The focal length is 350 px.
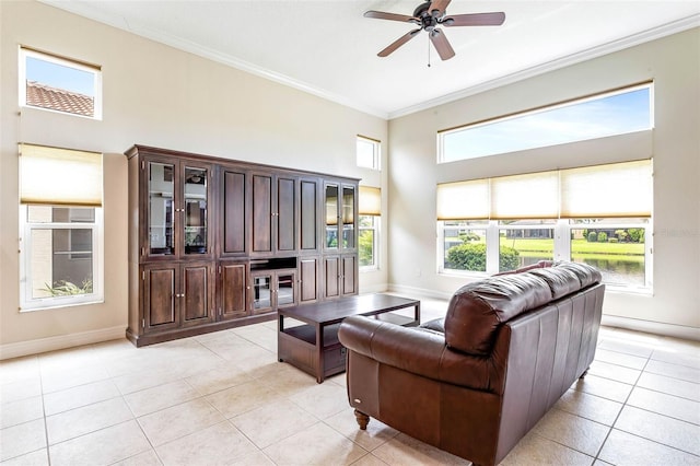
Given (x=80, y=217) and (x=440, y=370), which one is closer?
(x=440, y=370)

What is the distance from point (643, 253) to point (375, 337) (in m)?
4.14

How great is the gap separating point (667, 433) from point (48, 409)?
3.97m

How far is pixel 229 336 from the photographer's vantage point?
400cm

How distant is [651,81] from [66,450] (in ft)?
20.8

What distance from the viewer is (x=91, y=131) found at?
373 cm

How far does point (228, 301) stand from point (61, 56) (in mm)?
3114

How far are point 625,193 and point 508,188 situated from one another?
142 cm

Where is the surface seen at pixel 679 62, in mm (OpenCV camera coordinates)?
(3705, -1911, 3936)

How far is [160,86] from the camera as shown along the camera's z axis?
13.8ft

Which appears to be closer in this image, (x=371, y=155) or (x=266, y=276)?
(x=266, y=276)

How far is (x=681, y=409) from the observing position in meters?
2.39

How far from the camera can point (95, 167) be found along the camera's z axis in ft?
12.4

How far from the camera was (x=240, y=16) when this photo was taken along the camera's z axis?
3.79 m

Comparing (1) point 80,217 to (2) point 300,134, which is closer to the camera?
(1) point 80,217

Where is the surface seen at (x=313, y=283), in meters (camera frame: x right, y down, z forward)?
(-0.54, 0.76, 5.20)

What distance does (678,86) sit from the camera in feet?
12.9

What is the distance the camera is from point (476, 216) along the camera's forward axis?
18.5ft

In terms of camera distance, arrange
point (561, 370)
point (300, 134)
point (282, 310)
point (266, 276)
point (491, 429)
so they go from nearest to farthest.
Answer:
point (491, 429) → point (561, 370) → point (282, 310) → point (266, 276) → point (300, 134)

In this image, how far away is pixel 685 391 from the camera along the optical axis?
2656mm

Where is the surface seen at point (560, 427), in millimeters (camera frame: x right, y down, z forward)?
(1304, 1203, 2170)

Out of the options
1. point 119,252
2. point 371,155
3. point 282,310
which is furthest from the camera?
point 371,155

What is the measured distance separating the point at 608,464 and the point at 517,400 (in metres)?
0.68
